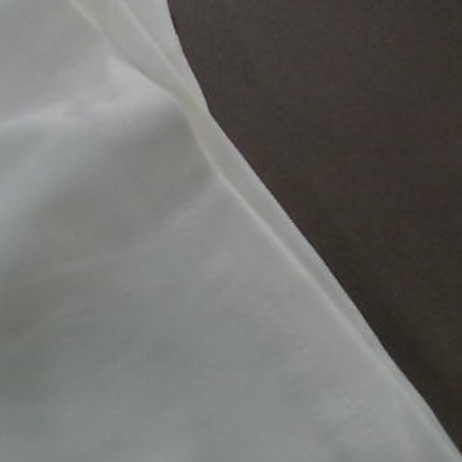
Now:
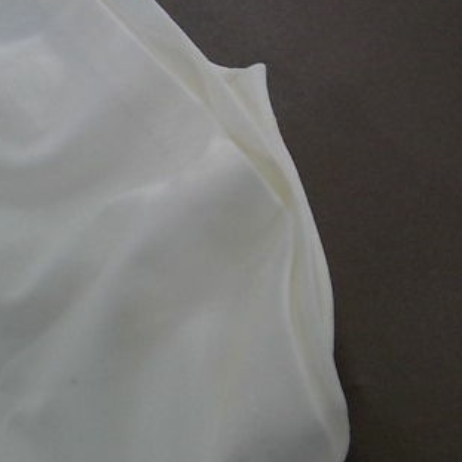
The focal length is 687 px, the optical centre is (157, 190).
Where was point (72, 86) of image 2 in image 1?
out of view
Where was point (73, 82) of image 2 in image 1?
out of view
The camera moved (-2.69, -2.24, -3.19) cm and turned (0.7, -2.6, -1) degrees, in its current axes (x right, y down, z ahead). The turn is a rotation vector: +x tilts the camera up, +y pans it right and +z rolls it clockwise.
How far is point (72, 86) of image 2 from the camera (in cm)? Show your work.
Match in image 1: out of view, so can't triangulate
Depth ≈ 25.1 cm
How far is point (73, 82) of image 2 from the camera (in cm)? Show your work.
Match in image 1: out of view, so can't triangulate
Depth ≈ 25.1 cm
